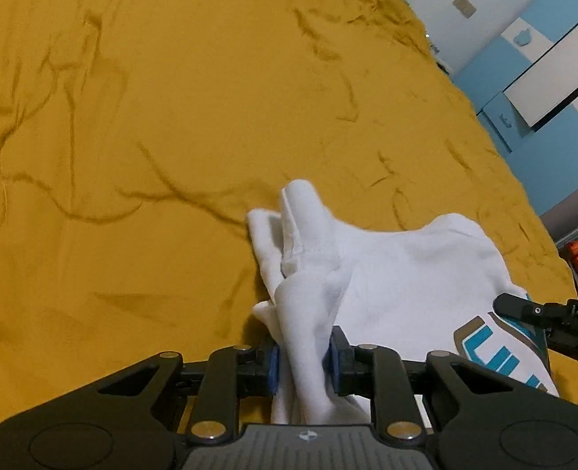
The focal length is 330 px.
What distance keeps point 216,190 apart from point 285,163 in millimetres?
73

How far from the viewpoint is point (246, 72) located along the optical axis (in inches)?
12.08

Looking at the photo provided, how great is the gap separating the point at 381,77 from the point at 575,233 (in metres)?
1.840

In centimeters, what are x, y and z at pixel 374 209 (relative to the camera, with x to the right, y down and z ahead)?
(7.5, -2.3, 28.6)

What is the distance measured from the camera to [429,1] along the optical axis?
5.223 feet

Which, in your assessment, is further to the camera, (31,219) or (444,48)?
(444,48)

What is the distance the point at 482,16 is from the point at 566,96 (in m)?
0.854

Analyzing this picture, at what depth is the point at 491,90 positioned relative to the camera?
1793 mm

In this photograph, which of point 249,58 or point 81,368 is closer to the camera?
point 81,368

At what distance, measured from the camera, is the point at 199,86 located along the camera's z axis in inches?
10.06

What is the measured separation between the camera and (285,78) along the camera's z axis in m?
0.340

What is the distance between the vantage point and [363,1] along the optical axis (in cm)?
100.5

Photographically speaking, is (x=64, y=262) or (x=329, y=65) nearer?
(x=64, y=262)

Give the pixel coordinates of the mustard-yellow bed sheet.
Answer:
(126, 133)

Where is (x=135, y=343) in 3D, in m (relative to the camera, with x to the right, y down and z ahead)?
(-0.066, 0.045, 0.125)

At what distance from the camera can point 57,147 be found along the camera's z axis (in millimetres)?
160

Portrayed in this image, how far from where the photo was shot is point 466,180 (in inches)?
18.09

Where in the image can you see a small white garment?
(395,277)

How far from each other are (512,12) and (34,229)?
274.4 cm
